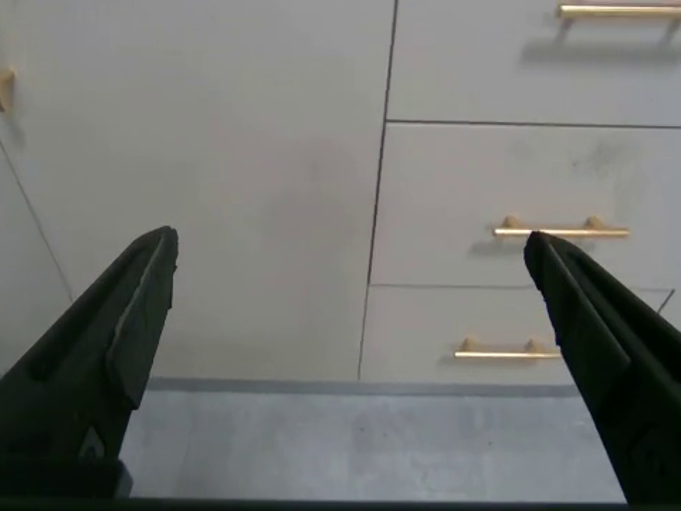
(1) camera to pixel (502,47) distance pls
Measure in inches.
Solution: about 15.1 inches
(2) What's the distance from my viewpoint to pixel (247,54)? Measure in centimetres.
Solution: about 37.9 centimetres
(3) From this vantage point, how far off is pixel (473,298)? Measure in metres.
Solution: about 0.583 metres
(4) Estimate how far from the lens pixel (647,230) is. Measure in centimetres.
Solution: about 52.1 centimetres
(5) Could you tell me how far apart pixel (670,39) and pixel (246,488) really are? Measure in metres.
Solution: about 0.737 metres
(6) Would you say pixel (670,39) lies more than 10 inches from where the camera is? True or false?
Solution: true
